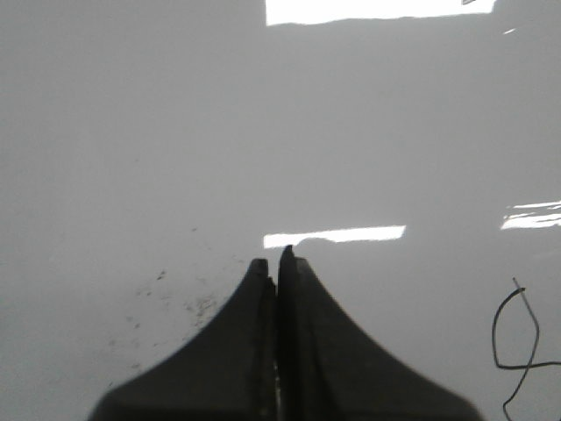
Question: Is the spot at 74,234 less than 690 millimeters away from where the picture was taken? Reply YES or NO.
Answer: YES.

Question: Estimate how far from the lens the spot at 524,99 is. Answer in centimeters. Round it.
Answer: Roughly 37 centimeters.

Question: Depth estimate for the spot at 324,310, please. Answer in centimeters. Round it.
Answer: Roughly 9 centimeters.

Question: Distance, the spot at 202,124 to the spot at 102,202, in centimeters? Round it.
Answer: Roughly 9 centimeters.

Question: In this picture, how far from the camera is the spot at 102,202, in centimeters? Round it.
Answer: Roughly 32 centimeters.

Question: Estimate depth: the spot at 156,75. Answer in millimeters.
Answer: Roughly 333 millimeters.

